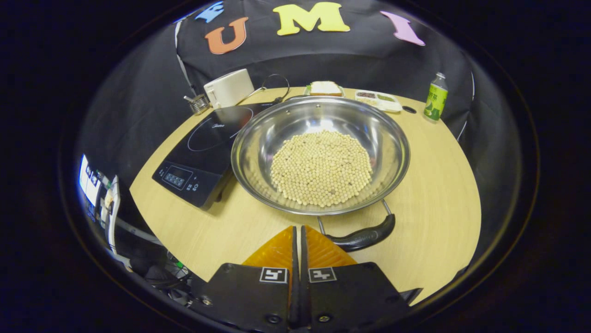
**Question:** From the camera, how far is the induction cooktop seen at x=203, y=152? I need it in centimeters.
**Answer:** 28

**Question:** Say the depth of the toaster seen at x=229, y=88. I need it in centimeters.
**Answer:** 46

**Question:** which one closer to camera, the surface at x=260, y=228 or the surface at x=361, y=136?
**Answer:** surface at x=260, y=228

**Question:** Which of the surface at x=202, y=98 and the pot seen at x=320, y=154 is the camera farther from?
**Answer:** surface at x=202, y=98

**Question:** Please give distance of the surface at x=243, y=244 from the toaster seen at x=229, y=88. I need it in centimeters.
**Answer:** 60

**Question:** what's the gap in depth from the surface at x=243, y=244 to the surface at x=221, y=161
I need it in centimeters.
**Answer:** 6

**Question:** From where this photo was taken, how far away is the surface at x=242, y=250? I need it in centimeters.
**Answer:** 18

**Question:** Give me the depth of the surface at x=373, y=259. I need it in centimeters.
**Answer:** 15

